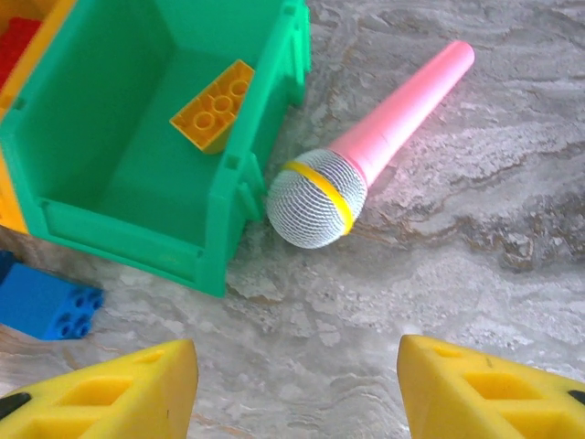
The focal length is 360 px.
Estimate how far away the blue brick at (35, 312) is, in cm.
18.3
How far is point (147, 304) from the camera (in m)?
0.220
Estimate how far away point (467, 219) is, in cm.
22.1
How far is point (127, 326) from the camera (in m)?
0.216
